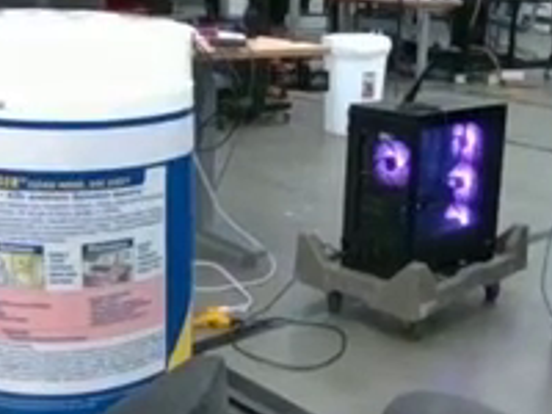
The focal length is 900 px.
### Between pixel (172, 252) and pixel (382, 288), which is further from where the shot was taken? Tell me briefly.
Pixel (382, 288).

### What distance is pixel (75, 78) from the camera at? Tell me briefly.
That's 34.8 centimetres.

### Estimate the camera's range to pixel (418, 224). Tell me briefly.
Somewhere near 279.4 centimetres.

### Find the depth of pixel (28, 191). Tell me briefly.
That's 35.4 centimetres.

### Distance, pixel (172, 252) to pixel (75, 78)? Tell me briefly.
About 8.5 centimetres apart.

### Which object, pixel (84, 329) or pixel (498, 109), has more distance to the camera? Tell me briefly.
The more distant is pixel (498, 109).

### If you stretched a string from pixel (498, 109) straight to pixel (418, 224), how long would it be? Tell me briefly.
Estimated: 52.4 centimetres.

